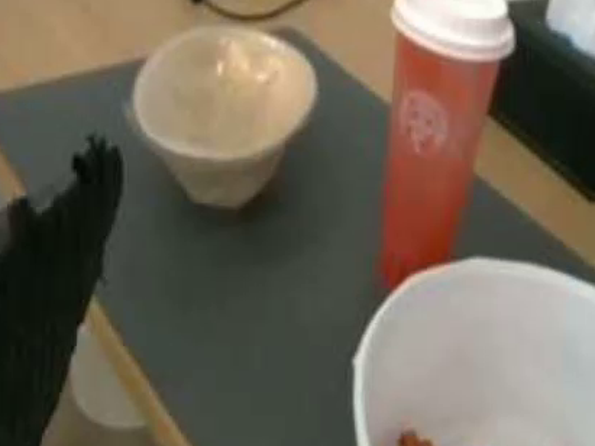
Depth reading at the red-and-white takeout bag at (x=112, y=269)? I can't spot any red-and-white takeout bag.
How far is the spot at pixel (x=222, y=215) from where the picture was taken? About 61.4 centimetres from the camera.
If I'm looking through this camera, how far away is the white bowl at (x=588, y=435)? It's roughly 46.4 centimetres from the lens.
